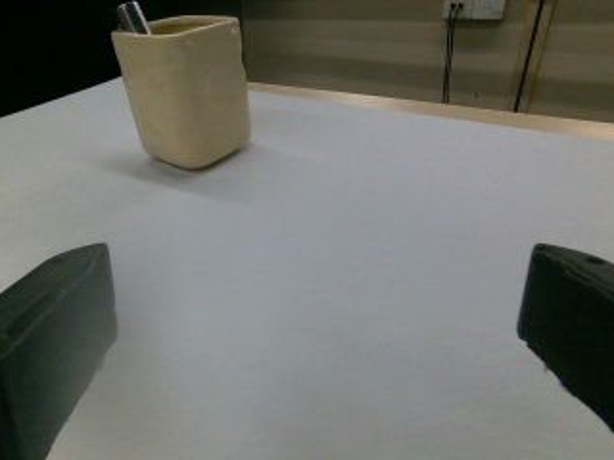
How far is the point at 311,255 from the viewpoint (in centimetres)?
24.6

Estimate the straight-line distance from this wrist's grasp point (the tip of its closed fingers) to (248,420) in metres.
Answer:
0.088

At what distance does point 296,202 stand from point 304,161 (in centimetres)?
6.6

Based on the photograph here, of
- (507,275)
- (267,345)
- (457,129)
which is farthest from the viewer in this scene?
(457,129)

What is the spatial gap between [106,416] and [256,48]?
1.729 m

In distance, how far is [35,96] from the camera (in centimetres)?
70.5

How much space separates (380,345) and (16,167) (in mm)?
379

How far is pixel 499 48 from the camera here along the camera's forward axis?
4.273 ft

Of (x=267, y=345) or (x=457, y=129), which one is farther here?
(x=457, y=129)

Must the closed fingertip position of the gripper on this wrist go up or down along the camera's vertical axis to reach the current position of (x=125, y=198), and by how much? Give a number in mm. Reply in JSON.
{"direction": "up", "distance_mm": 31}

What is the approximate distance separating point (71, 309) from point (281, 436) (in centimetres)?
11.3

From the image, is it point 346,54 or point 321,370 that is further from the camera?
point 346,54

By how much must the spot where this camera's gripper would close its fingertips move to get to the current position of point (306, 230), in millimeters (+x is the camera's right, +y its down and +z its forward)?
(-2, -6, 155)

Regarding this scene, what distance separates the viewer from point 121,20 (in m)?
0.310

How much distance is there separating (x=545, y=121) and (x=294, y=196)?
0.306m

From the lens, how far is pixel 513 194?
0.291 meters

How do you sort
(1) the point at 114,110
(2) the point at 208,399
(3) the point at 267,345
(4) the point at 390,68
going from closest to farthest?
1. (2) the point at 208,399
2. (3) the point at 267,345
3. (1) the point at 114,110
4. (4) the point at 390,68

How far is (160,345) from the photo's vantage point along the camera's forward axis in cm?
19.4

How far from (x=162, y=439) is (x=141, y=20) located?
0.299 m

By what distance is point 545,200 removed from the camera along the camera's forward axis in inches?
11.12

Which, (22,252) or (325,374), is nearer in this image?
(325,374)

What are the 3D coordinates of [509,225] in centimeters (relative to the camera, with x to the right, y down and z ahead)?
(12.2, -0.3, 26.2)

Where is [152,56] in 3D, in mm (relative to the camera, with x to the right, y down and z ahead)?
(-111, -125, 292)

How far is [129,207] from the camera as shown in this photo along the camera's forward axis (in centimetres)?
30.3

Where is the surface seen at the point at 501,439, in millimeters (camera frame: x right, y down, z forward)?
(69, 75, 154)

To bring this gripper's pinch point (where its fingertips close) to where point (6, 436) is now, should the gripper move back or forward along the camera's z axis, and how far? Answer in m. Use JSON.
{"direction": "back", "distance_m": 0.058}

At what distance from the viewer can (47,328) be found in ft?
0.205
